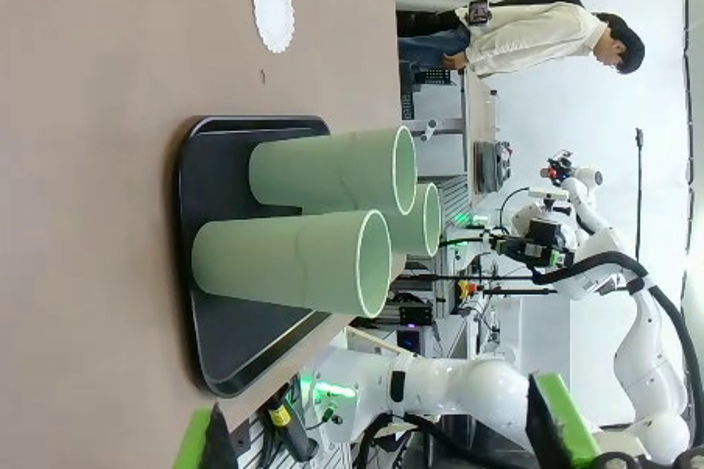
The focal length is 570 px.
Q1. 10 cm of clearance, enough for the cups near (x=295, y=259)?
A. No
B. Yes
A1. B

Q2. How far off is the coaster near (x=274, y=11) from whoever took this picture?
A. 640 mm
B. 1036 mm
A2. A

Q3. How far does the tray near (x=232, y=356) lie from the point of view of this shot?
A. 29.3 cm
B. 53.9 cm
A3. B

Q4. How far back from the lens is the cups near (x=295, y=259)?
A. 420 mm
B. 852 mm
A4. A

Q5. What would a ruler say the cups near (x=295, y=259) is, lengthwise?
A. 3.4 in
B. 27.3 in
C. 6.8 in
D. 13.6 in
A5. C

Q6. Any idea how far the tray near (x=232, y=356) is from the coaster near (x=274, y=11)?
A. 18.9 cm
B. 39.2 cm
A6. B

